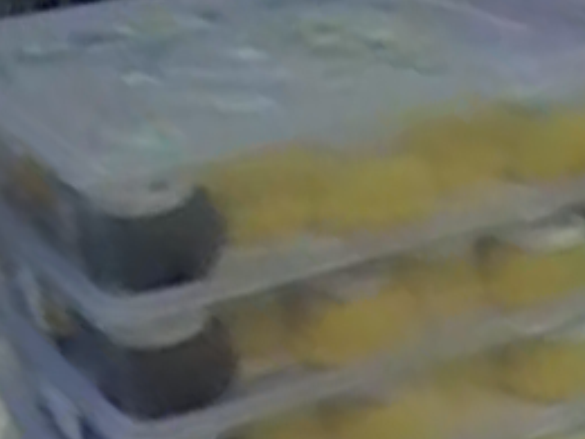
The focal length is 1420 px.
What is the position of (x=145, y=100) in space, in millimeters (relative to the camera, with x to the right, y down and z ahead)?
(-75, -61, 737)

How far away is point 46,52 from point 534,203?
300mm

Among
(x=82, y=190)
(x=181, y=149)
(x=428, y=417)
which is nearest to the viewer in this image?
(x=82, y=190)

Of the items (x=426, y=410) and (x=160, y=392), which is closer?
(x=160, y=392)

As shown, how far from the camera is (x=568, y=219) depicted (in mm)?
771

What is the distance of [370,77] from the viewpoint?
772mm

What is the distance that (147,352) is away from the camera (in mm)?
660

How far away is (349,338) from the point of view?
2.376 feet

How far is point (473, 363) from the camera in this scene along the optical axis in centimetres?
76.4

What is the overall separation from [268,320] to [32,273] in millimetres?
133

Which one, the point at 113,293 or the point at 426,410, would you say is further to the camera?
the point at 426,410

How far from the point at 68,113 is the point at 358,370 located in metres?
0.194

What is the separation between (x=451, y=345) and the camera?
752 mm

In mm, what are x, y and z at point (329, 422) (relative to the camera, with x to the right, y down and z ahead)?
(19, 104, 728)

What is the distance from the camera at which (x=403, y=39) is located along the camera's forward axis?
32.83 inches

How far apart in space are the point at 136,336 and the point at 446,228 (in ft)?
0.587

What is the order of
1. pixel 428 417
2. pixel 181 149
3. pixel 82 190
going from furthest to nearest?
pixel 428 417
pixel 181 149
pixel 82 190

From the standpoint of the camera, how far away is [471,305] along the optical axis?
2.462 feet

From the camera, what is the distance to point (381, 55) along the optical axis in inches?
31.49

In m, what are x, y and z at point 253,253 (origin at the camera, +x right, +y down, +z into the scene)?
(-0.018, 0.016, 0.675)

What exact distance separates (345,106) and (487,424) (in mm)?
195

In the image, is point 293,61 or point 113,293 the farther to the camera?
point 293,61

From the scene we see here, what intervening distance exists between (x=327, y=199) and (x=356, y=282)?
0.052 m
